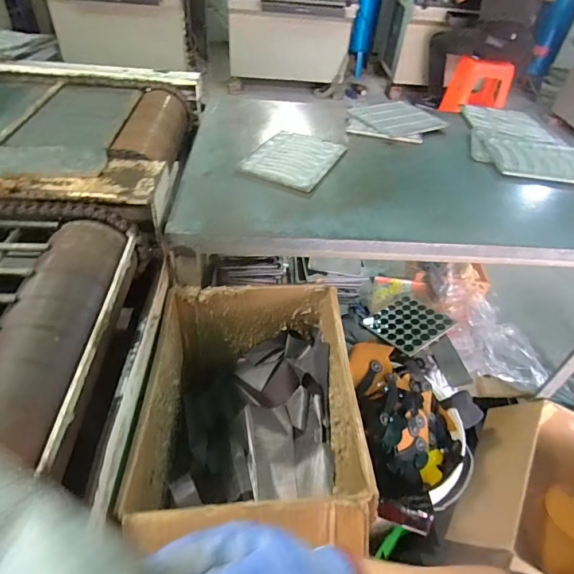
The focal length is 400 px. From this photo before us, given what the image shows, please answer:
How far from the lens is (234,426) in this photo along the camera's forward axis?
0.75 m

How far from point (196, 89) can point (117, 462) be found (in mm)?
913

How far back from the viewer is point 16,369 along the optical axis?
0.40 m

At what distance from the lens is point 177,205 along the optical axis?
0.69 metres

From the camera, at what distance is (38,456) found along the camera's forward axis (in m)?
0.36

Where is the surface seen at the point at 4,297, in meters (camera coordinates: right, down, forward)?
(-0.331, 0.012, 0.469)

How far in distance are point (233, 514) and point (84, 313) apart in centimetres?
29.1

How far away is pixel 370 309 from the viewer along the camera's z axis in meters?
1.24

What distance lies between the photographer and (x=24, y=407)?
0.38 meters

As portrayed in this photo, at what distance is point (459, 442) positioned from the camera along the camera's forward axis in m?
0.88

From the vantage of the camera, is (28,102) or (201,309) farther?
(28,102)

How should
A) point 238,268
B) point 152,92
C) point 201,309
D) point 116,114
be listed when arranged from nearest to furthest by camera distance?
point 201,309 → point 116,114 → point 152,92 → point 238,268

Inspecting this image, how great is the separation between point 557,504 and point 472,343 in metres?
0.43

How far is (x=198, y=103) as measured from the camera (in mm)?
1051

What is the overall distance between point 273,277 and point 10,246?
0.75 meters

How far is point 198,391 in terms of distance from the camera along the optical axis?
853 mm

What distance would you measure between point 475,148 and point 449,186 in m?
0.17

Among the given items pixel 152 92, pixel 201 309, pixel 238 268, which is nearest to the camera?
pixel 201 309

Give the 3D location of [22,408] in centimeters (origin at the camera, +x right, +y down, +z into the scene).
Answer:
(-25.2, 11.6, 38.2)

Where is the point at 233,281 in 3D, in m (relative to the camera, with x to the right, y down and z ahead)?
(-0.156, -0.017, 1.157)

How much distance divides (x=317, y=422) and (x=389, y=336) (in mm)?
476

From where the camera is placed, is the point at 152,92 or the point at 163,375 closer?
the point at 163,375

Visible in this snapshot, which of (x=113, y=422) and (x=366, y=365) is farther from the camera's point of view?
(x=366, y=365)
